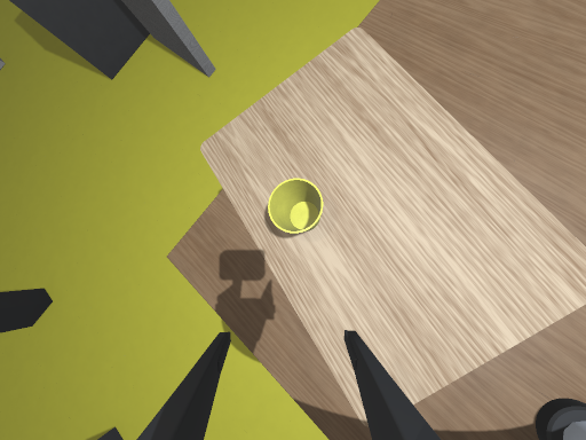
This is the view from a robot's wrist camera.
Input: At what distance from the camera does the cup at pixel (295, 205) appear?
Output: 460 mm.
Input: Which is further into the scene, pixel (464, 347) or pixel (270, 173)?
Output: Pixel (270, 173).
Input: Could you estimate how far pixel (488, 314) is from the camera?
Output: 368 mm.
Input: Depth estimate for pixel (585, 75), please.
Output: 396 mm.
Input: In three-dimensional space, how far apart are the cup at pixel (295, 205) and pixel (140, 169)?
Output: 1267 mm.
